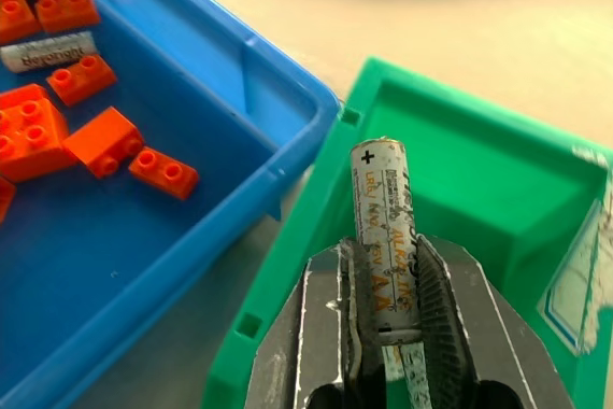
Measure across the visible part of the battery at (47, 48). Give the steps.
Physical span ≈ 1.5 cm
Endpoints: (45, 38), (51, 66)
Span in pixels = √((51 − 45)² + (66 − 38)²) = 29 px
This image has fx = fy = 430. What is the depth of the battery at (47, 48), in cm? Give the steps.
Depth = focal length × physical span / span in pixels = 430 × 1.5 / 29 = 22.2 cm
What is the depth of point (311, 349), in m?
0.060
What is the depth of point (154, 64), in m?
0.242
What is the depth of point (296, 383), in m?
0.057
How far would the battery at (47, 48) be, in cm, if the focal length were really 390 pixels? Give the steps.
Depth = focal length × physical span / span in pixels = 390 × 1.5 / 29 = 20.2 cm
